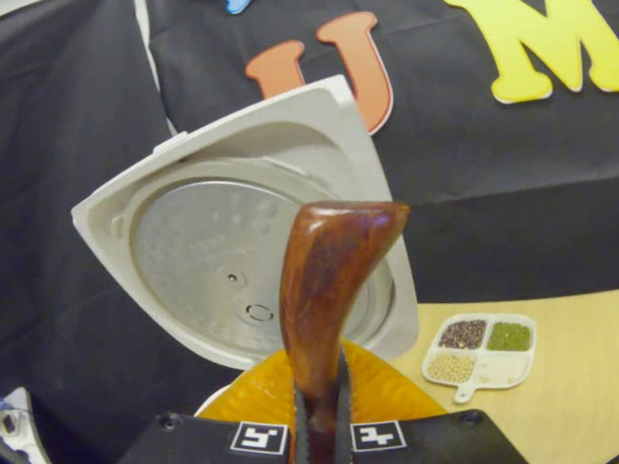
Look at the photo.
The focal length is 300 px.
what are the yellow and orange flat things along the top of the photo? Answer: big cutout letters
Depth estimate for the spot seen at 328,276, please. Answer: The z-distance from the camera to the spot seen at 328,276 is 8.4 centimetres.
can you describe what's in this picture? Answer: a gripper holds a dark brown wooden handle in front of an open white appliance with a round metal inside, with a small divided dish of grains or beans on a light wood surface and colorful letters on black cloth.
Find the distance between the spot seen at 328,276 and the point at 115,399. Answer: In the real scene, the spot seen at 328,276 and the point at 115,399 are separated by 99.6 centimetres, point to point.
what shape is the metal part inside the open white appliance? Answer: round
